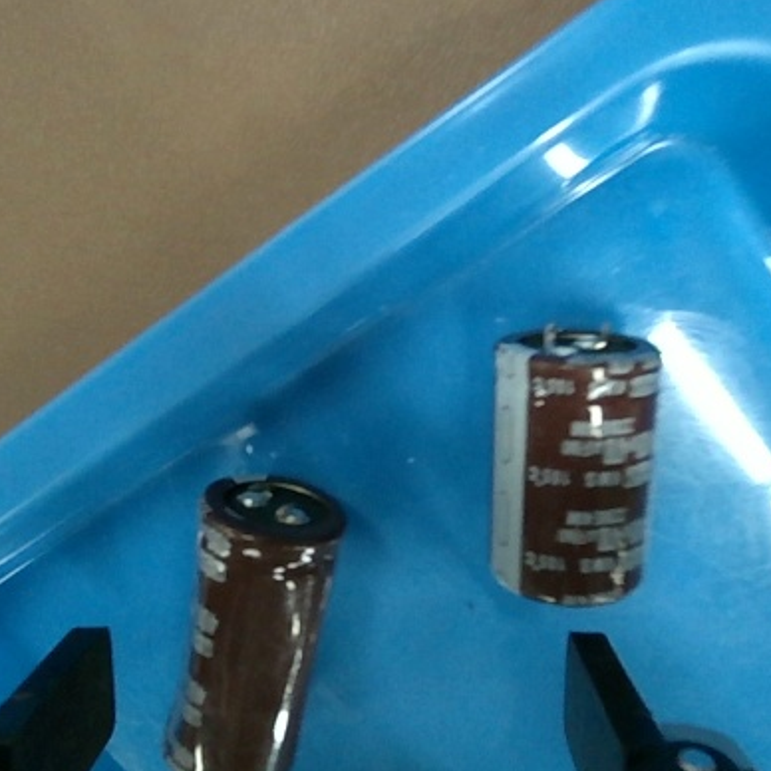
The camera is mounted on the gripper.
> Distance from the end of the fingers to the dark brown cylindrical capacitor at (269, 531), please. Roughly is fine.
4 centimetres
